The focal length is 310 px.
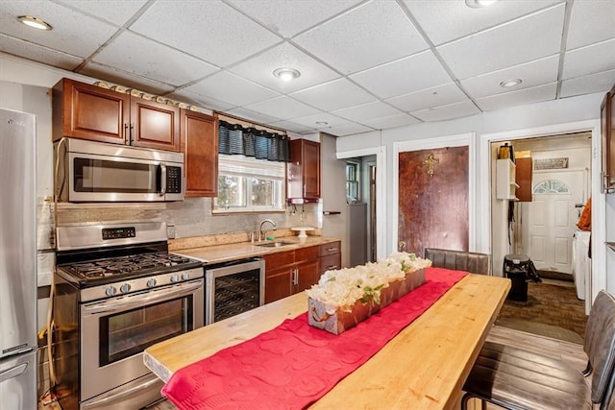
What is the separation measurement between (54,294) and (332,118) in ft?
10.2

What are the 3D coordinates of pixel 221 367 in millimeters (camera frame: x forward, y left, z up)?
(1029, 284, -537)

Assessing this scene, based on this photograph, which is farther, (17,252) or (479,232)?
(479,232)

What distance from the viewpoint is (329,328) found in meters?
1.31

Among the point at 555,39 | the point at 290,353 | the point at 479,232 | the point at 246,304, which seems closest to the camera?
the point at 290,353

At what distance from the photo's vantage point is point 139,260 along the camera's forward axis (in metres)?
2.52

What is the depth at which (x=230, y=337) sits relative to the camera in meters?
1.27

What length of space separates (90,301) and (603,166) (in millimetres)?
4127

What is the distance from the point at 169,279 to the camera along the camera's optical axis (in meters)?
2.28

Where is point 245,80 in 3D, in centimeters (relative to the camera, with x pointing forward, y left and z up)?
(258, 51, 104)

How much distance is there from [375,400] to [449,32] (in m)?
1.96

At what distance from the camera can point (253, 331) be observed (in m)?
1.33

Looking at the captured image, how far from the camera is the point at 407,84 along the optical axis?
8.68 ft

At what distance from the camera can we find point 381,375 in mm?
1006

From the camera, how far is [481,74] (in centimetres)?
245

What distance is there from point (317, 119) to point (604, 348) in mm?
3184

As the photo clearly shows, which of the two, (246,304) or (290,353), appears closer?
(290,353)

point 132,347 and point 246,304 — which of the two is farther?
point 246,304

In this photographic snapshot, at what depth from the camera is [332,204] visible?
480 cm

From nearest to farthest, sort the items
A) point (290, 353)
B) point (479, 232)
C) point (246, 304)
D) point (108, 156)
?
point (290, 353), point (108, 156), point (246, 304), point (479, 232)

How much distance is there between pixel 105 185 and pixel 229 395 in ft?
6.68

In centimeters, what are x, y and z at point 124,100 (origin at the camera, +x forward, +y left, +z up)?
(242, 142, 81)

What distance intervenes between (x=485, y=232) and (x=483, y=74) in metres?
1.83
